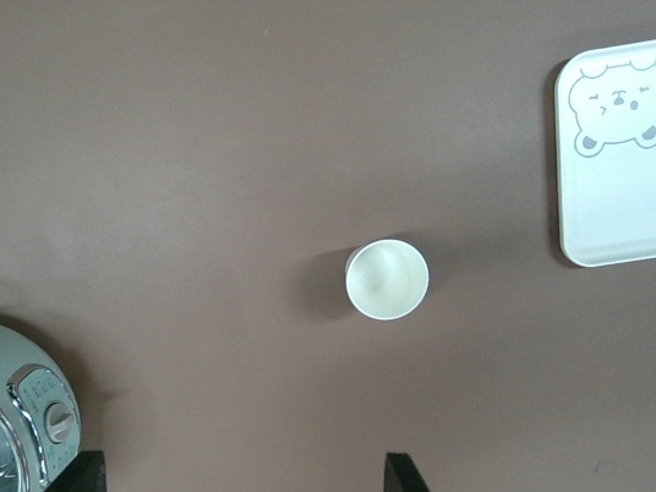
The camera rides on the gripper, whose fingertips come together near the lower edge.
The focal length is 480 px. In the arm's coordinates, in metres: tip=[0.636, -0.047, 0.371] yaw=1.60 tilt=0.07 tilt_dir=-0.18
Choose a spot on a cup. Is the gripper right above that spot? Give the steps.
Cup: at (386, 269)
Going straight down, the gripper lands at: (269, 303)
Offset right in the image: about 0.129 m
Offset up in the image: about 0.036 m
Image right, in the arm's axes = (cos(yaw), sin(yaw)) = (cos(1.60), sin(1.60)) = (-0.029, 1.000)
Image up, in the arm's axes = (-sin(yaw), cos(yaw)) = (-1.000, -0.029)
Move = offset right * image right + offset up * image up = 0.129 * (-0.029, 1.000) + 0.036 * (-1.000, -0.029) = (-0.040, 0.128) m
New position = tip + move = (0.636, -0.047) + (-0.040, 0.128) = (0.596, 0.081) m
Distance to move = sqrt((-0.040)^2 + 0.128^2) = 0.134 m
Lined up (within 0.02 m)? 0.134 >= 0.02, so no
